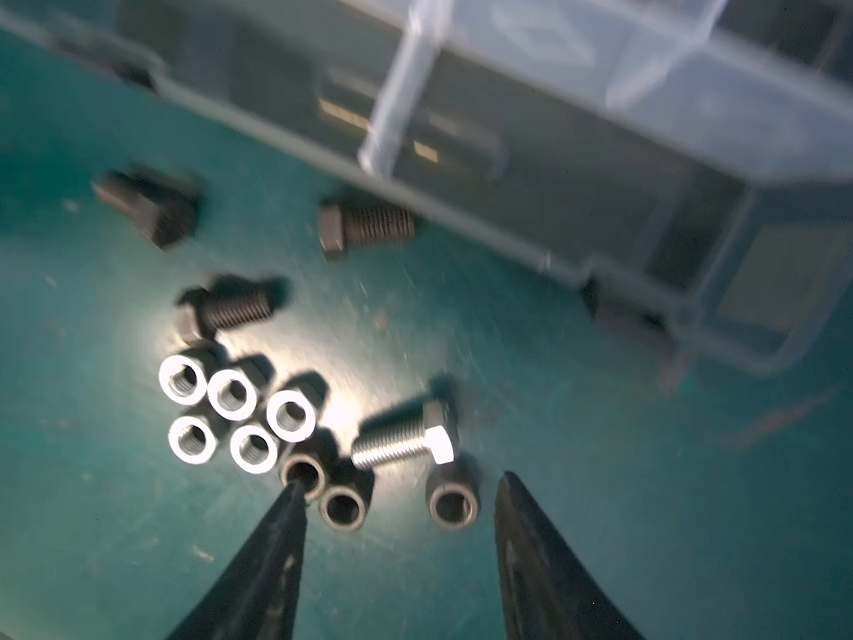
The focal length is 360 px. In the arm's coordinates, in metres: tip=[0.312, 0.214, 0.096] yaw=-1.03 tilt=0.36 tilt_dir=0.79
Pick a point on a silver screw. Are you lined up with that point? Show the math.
Silver screw: at (419, 436)
Where the gripper would land: (410, 401)
Error right in the image ≈ 0.005 m
Error up in the image ≈ -0.010 m
Image right, in the arm's axes = (cos(yaw), sin(yaw)) = (cos(-1.03), sin(-1.03)) = (0.515, -0.857)
Image up, in the arm's axes = (-sin(yaw), cos(yaw)) = (0.857, 0.515)
Move = error right * image right + error up * image up = 0.005 * (0.515, -0.857) + (-0.010) * (0.857, 0.515) = (-0.006, -0.009) m
Target = tip + move = (0.312, 0.214) + (-0.006, -0.009) = (0.306, 0.205) m
Length of the move = sqrt((-0.006)^2 + (-0.009)^2) = 0.011 m
Lined up (within 0.02 m)? 0.011 < 0.02, so yes
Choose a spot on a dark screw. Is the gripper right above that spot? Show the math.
Dark screw: at (370, 225)
Where the gripper would land: (410, 401)
Error right in the image ≈ -0.017 m
Error up in the image ≈ 0.078 m
Image right, in the arm's axes = (cos(yaw), sin(yaw)) = (cos(-1.03), sin(-1.03)) = (0.515, -0.857)
Image up, in the arm's axes = (-sin(yaw), cos(yaw)) = (0.857, 0.515)
Move = error right * image right + error up * image up = -0.017 * (0.515, -0.857) + 0.078 * (0.857, 0.515) = (0.058, 0.055) m
Target = tip + move = (0.312, 0.214) + (0.058, 0.055) = (0.370, 0.269) m
Length of the move = sqrt(0.058^2 + 0.055^2) = 0.080 m
Lined up (within 0.02 m)? 0.080 >= 0.02, so no
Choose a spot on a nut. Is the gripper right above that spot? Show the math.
Nut: at (238, 383)
Where the gripper would land: (410, 401)
Error right in the image ≈ -0.088 m
Error up in the image ≈ 0.006 m
Image right, in the arm's axes = (cos(yaw), sin(yaw)) = (cos(-1.03), sin(-1.03)) = (0.515, -0.857)
Image up, in the arm's axes = (-sin(yaw), cos(yaw)) = (0.857, 0.515)
Move = error right * image right + error up * image up = -0.088 * (0.515, -0.857) + 0.006 * (0.857, 0.515) = (-0.040, 0.079) m
Target = tip + move = (0.312, 0.214) + (-0.040, 0.079) = (0.272, 0.293) m
Length of the move = sqrt((-0.040)^2 + 0.079^2) = 0.089 m
Lined up (within 0.02 m)? 0.089 >= 0.02, so no
